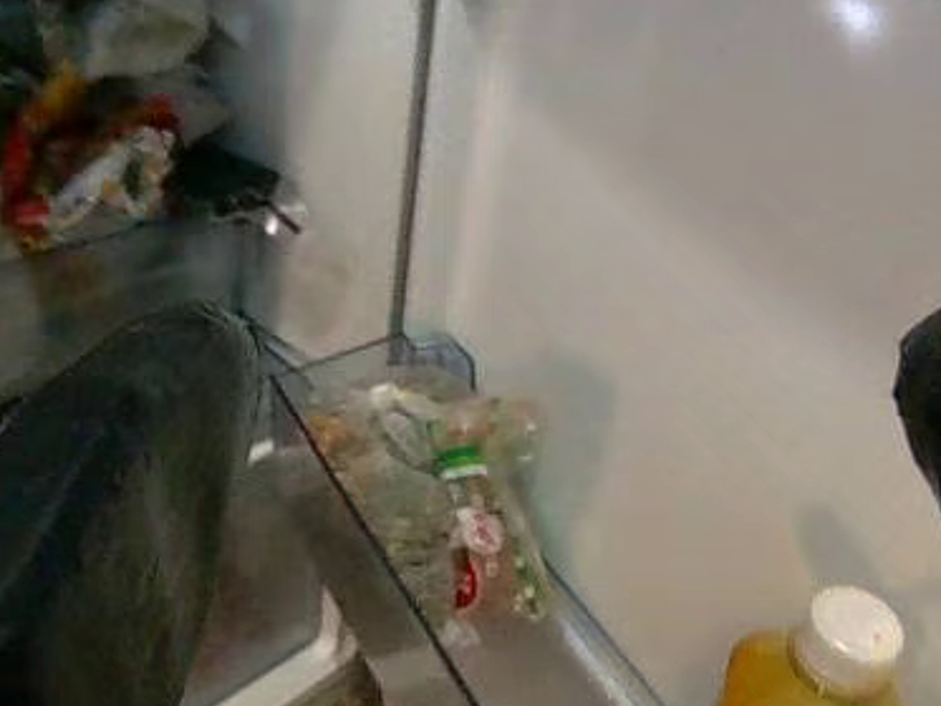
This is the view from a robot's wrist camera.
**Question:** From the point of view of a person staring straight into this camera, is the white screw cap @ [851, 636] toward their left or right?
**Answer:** Left.

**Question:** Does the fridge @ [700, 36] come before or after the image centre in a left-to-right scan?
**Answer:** After.

